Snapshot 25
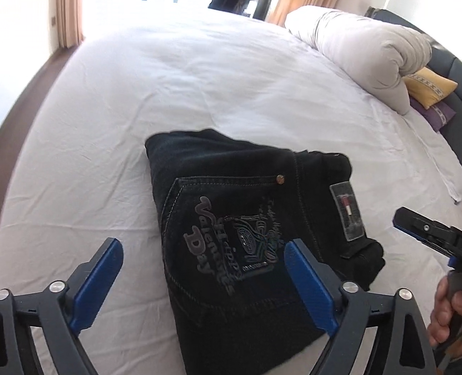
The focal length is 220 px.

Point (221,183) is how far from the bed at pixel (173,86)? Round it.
approx. 23 cm
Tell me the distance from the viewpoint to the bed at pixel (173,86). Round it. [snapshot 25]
approx. 32 cm
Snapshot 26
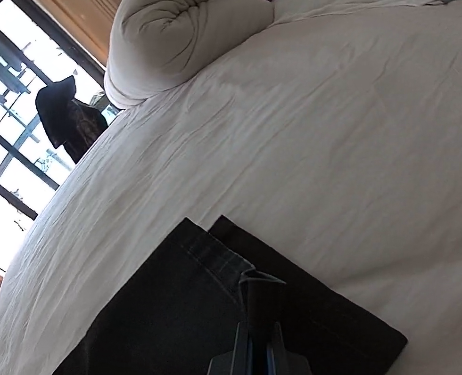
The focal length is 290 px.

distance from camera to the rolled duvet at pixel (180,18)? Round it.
approx. 81 cm
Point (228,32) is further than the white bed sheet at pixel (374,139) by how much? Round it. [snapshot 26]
approx. 65 cm
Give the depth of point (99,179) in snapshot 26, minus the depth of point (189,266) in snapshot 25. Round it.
64 cm
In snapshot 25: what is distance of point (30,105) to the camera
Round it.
approx. 94 cm
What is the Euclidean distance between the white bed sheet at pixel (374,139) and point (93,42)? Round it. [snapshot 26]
approx. 270 cm
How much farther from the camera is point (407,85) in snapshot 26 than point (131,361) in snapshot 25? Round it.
16 cm
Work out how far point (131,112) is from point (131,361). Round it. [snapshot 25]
approx. 28 cm
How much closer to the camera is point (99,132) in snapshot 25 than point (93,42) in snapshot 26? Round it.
193 cm
